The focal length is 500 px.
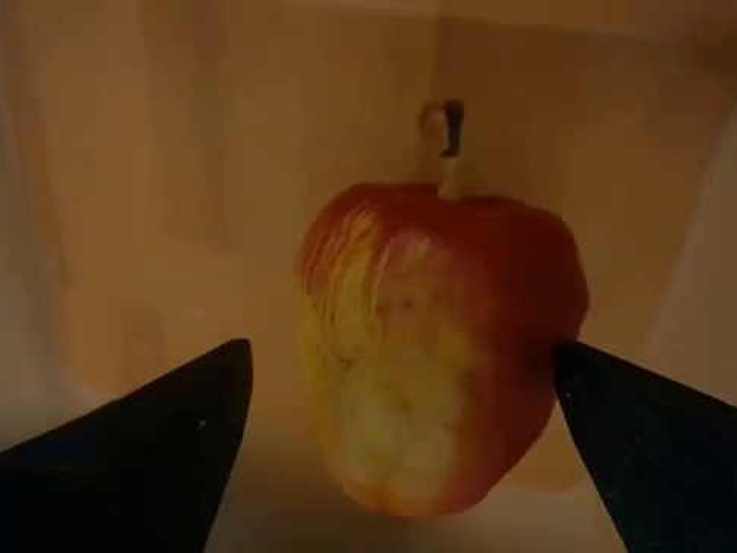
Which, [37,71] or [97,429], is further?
[37,71]

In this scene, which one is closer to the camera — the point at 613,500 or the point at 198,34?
the point at 613,500

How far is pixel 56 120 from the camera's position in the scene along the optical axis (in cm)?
16.8

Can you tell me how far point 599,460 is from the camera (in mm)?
90

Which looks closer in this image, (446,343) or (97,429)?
(97,429)

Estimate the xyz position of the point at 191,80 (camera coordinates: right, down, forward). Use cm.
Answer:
(-5.4, -6.0, 15.2)

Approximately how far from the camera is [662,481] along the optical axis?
0.075 metres

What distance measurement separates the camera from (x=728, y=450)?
0.063 metres

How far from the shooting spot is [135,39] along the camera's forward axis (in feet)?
0.494

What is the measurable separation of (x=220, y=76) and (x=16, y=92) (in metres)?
0.076

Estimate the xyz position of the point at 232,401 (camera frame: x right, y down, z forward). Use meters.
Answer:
(-0.026, 0.024, 0.093)

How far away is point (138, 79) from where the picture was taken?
15.5cm

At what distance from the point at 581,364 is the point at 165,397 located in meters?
0.076

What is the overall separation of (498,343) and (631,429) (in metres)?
0.031

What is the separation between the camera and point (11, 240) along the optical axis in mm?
195

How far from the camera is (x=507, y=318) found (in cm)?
10.5

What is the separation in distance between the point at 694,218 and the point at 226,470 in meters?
0.137
